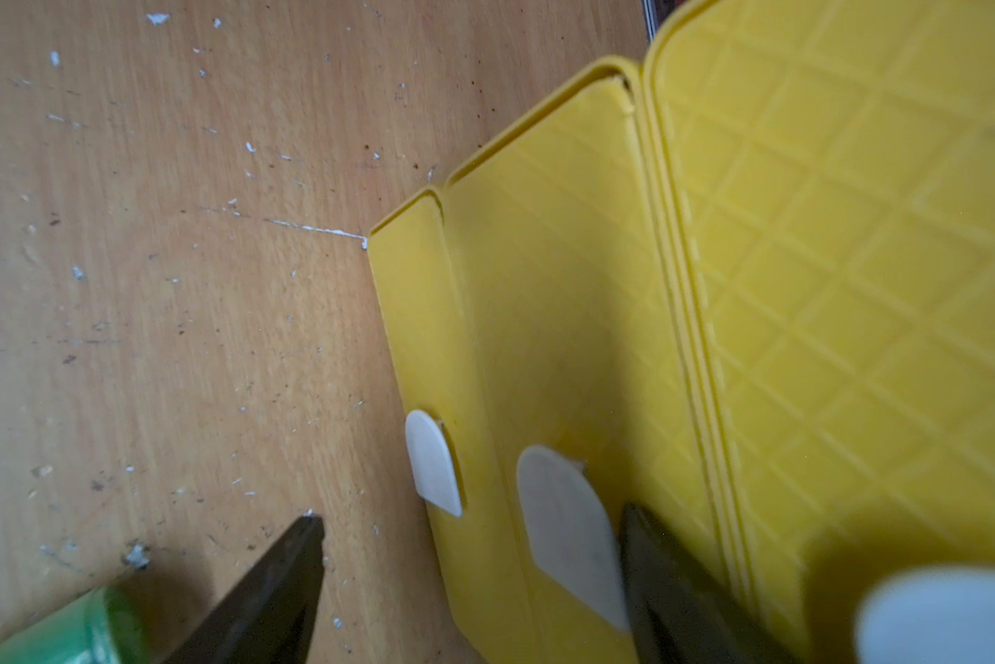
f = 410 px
Q: How far across, left or right, is the green plastic roll from the jaws?
a. 107 millimetres right b. 107 millimetres left
A: b
Q: Up or down, and how much, to bring the fingers in line with the green plastic roll in the wrist camera picture?
a. 44 millimetres down b. 44 millimetres up
A: a
